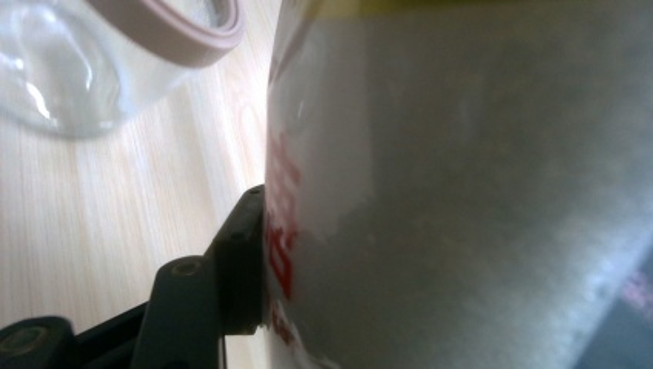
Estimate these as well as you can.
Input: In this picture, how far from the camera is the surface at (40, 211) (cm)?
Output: Around 13.5 cm.
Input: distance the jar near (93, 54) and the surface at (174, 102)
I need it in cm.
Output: ~5.0 cm
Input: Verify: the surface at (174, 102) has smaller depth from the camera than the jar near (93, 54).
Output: no
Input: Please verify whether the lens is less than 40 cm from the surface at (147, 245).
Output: yes
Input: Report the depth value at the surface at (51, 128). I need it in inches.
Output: Maybe 5.8 in.
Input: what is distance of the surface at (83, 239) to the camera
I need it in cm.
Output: About 14.5 cm.
